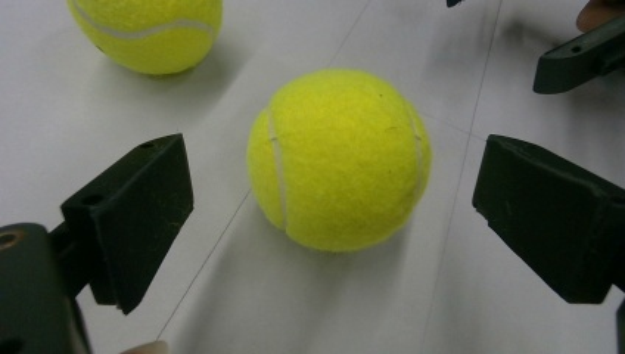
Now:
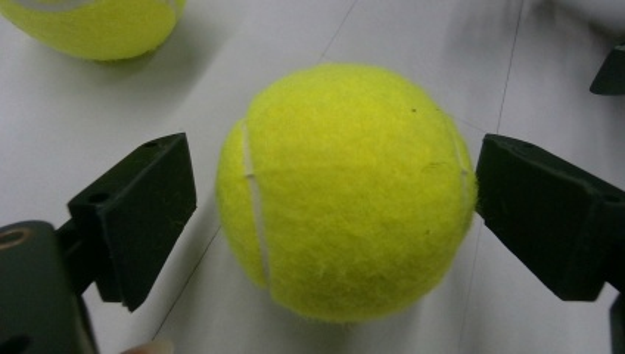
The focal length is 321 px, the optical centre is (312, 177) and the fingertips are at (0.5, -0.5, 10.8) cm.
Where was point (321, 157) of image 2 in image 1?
[319, 123]
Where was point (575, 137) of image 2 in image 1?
[539, 134]
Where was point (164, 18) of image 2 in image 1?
[205, 42]
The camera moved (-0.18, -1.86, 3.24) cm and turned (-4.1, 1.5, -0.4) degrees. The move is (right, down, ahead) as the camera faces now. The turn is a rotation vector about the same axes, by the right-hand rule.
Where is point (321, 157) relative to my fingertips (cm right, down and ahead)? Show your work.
Match in image 1: (319, 123)
Lens distortion: small
Without the rotation = (319, 123) rotated by (4.1, -1.5, 0.4) degrees = (311, 99)
Disparity in y = 99 - 157 = -58 px
Pixels from centre = 99 - 177 = -78 px
Depth = (focal length × move down - pixels from centre × move ahead) / disparity = (321 × (-1.86) - (-78) × 3.24) / (-58) = (-597.06 - (-252.72)) / (-58) = -344.34 / (-58) = 5.9 cm
Right of the camera = (x - centre x) × depth / focal length = (321 - 312) × 5.9 / 321 = 0.2 cm
Down from the camera = (y - centre y) × depth / focal length = (157 - 177) × 5.9 / 321 = -0.4 cm
Offset = (right, down, depth) - fingertips = (0.2, -0.4, 5.9) - (0.5, -0.5, 10.8) = (-0.3, 0.1, -4.9) cm
Between the fingers? maybe
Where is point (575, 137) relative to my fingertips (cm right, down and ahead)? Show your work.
Match in image 1: (539, 134)
Lens distortion: small
Without the rotation = (539, 134) rotated by (4.1, -1.5, 0.4) degrees = (530, 113)
Disparity in x = 530 - 575 = -45 px
Pixels from centre = 530 - 312 = 218 px
Depth = (focal length × move right - pixels from centre × move ahead) / disparity = (321 × (-0.18) - 218 × 3.24) / (-45) = (-57.78 - 706.32) / (-45) = -764.1 / (-45) = 17.0 cm
Right of the camera ≈ 14.1 cm
Down from the camera ≈ -2.1 cm
Offset = (right, down, depth) - fingertips = (14.1, -2.1, 17.0) - (0.5, -0.5, 10.8) = (13.6, -1.6, 6.2) cm
Between the fingers? no
